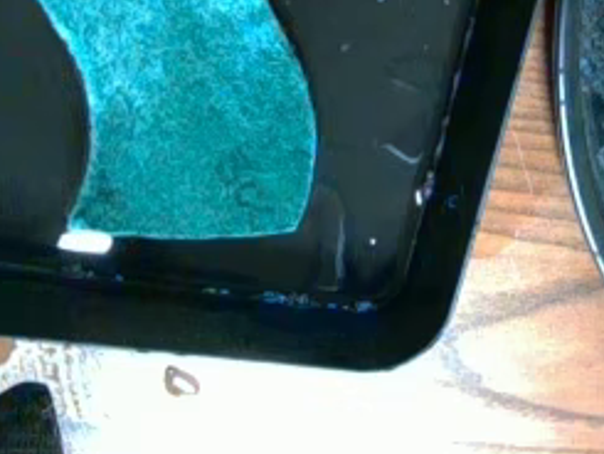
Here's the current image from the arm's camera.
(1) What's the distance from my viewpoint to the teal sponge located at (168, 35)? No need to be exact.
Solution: roughly 24cm
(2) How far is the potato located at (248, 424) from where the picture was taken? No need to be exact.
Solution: potato not found
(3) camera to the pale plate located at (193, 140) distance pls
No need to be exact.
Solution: not in frame
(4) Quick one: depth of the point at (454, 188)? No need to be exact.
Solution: roughly 26cm
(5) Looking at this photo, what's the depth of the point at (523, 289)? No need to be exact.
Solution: roughly 31cm
